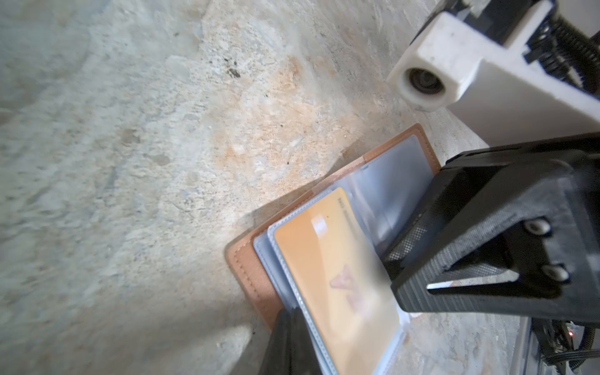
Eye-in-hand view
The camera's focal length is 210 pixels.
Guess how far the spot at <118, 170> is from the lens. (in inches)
around 3 inches
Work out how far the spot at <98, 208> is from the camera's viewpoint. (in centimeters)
around 7 centimeters
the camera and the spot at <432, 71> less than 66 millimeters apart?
nope
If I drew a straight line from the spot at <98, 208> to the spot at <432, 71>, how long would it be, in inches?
around 6 inches
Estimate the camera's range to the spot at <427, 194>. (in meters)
around 0.13 meters
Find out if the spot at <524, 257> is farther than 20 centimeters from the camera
nope
